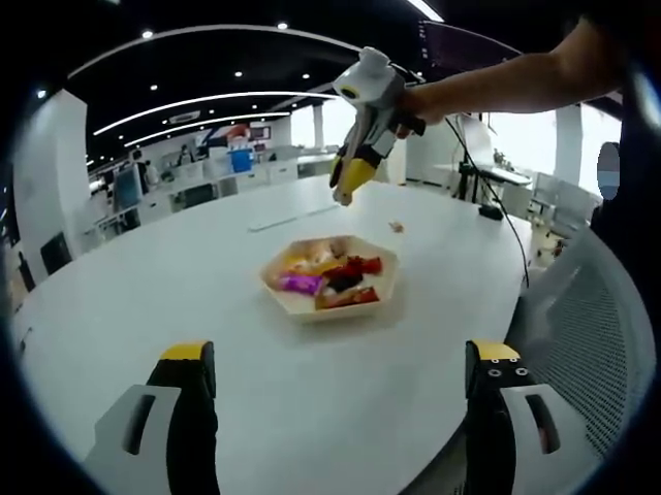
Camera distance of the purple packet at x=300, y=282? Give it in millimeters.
around 307 mm

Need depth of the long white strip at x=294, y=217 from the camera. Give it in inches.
around 24.9 in

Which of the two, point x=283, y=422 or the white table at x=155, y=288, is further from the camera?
the white table at x=155, y=288

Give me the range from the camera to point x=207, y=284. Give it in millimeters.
around 339 mm

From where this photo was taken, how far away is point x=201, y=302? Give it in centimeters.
around 29.4 cm

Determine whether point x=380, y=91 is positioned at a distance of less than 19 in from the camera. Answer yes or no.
yes

